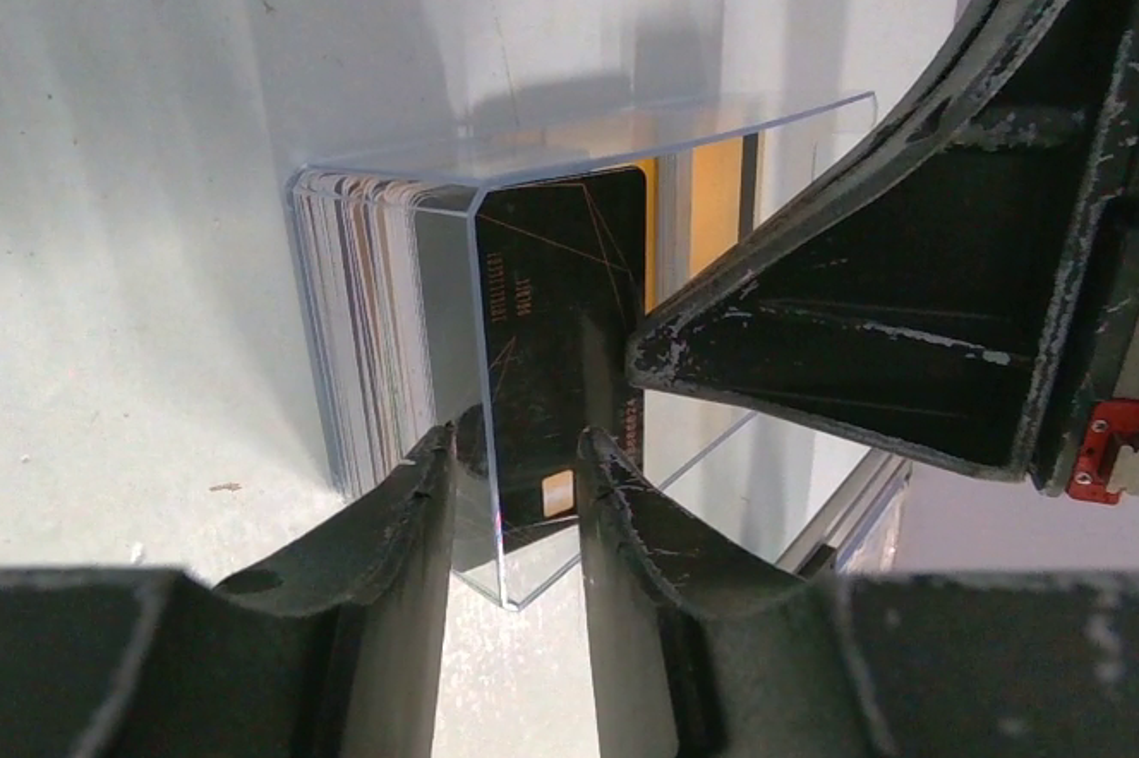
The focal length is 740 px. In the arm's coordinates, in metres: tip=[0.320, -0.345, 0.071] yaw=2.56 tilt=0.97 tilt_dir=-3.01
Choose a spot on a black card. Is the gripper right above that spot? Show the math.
Black card: pixel (556, 319)
Going straight down, the gripper lands at: (428, 413)
Offset right in the image ≈ 0.018 m
Offset up in the image ≈ 0.022 m
Image right, in the arm's axes = (cos(yaw), sin(yaw)) = (cos(2.56), sin(2.56)) = (-0.836, 0.549)
Image up, in the arm's axes = (-sin(yaw), cos(yaw)) = (-0.549, -0.836)
Move = offset right · image right + offset up · image up = 0.018 · (-0.836, 0.549) + 0.022 · (-0.549, -0.836) = (-0.027, -0.009) m
Goal = tip + move = (0.320, -0.345) + (-0.027, -0.009) = (0.293, -0.354) m
Length of the move = √((-0.027)² + (-0.009)²) = 0.028 m
Lined up (within 0.02 m)? 0.028 ≥ 0.02, so no
